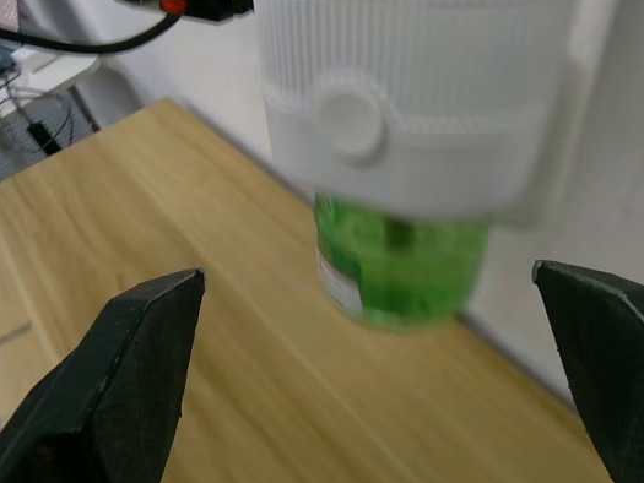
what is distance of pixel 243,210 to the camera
Around 0.469 m
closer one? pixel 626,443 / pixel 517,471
Pixel 626,443
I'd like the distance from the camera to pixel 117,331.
Around 0.071 m
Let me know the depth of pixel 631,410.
Around 0.070 m
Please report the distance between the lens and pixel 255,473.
Around 0.312 m
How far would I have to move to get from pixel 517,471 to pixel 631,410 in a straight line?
Around 0.260 m
